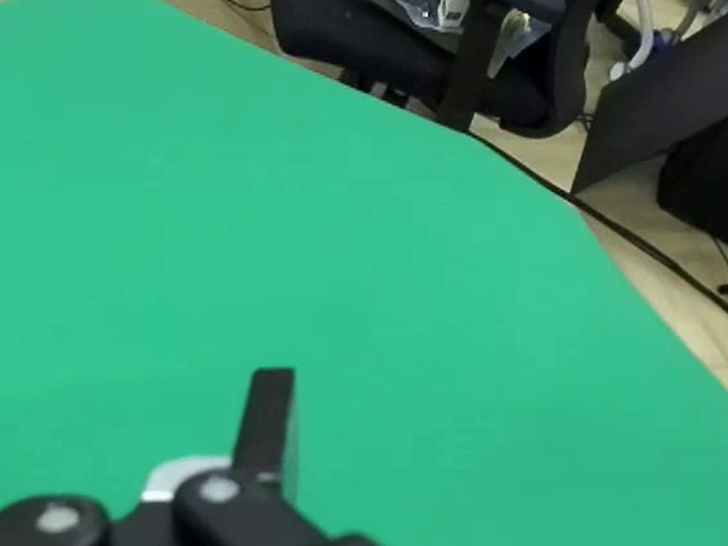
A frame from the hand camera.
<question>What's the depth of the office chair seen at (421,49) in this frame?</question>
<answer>1497 millimeters.</answer>
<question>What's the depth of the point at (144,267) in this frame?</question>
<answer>524 millimeters.</answer>
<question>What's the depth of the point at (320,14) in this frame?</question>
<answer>1491 millimeters.</answer>
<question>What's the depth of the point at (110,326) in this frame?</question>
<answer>487 millimeters.</answer>
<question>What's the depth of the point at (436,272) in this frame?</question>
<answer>625 millimeters.</answer>
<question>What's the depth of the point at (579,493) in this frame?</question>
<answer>542 millimeters.</answer>
